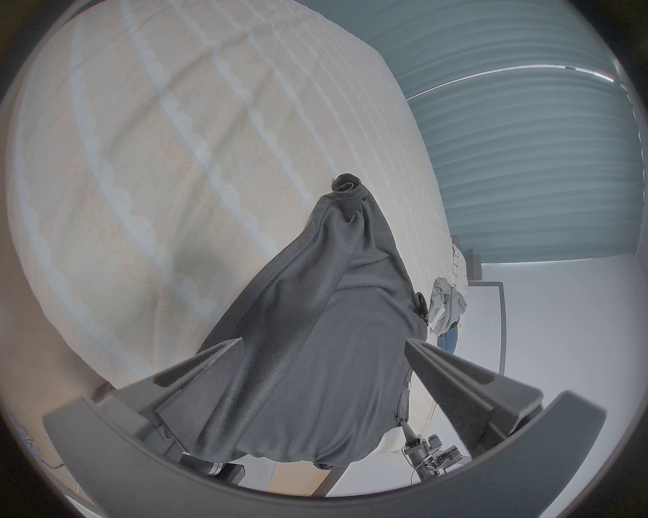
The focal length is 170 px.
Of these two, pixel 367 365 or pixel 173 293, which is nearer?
pixel 173 293

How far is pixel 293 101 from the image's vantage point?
7.11 inches

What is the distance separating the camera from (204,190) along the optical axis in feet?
0.387

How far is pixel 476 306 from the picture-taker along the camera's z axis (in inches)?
45.97

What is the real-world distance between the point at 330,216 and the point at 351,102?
11.22 inches

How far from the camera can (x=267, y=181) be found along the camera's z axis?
0.160 meters

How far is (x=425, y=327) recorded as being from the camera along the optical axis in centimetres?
47.1

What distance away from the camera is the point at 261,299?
0.146m

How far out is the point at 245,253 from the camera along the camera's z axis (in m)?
0.144

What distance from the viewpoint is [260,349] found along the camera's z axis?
13.5 cm

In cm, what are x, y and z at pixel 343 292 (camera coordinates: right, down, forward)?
(2.7, 4.5, 22.9)

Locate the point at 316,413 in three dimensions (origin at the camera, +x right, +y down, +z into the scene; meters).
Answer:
(-0.009, 0.204, 0.184)

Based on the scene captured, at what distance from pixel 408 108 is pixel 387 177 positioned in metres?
0.902

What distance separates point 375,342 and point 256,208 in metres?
0.283

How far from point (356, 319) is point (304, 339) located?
12.4cm

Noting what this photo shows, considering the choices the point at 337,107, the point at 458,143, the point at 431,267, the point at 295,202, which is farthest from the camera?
the point at 458,143

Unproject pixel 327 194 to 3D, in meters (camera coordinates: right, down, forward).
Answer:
(0.005, -0.079, 0.208)

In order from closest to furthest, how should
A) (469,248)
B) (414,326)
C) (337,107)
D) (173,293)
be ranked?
1. (173,293)
2. (337,107)
3. (414,326)
4. (469,248)

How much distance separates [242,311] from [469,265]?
202.2cm

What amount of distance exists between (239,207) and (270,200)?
1.30 inches

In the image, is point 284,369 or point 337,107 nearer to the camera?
point 284,369

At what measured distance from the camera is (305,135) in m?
0.196

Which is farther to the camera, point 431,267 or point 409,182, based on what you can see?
point 431,267
